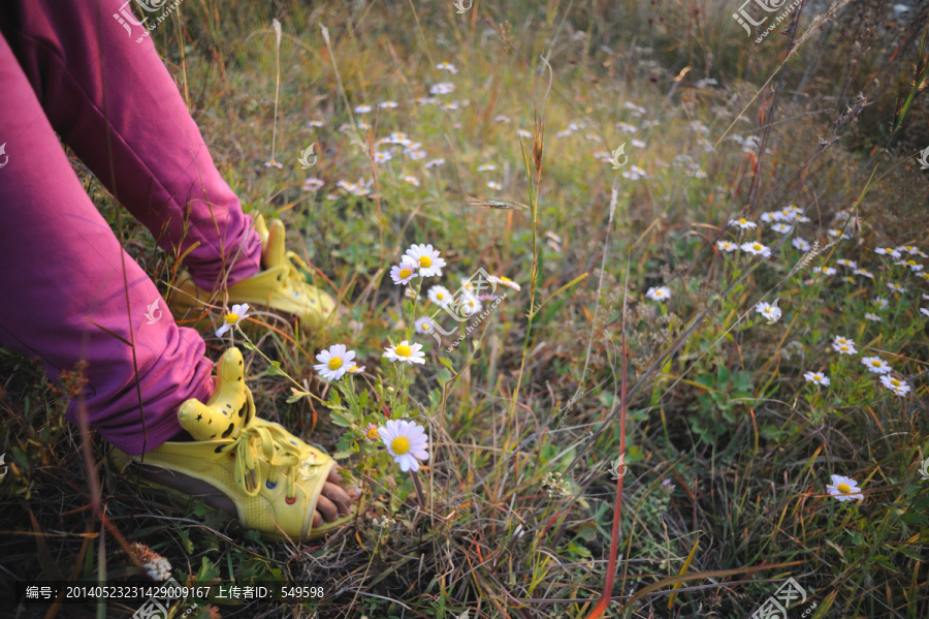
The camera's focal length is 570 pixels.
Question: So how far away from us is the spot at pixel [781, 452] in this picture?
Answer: Estimated at 69.9 cm.

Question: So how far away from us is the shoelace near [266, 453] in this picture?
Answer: Estimated at 54.9 cm.

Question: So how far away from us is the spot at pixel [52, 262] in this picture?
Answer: Estimated at 42.1 cm.

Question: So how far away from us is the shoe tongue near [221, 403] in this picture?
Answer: Estimated at 52.7 cm.

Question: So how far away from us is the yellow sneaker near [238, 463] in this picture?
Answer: Estimated at 53.7 cm.

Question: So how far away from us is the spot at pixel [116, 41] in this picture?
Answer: Estimated at 49.9 cm.

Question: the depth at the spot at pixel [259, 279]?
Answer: It's 67.6 cm away.

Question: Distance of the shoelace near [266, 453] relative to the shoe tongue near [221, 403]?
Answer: Just about 6.6 cm.

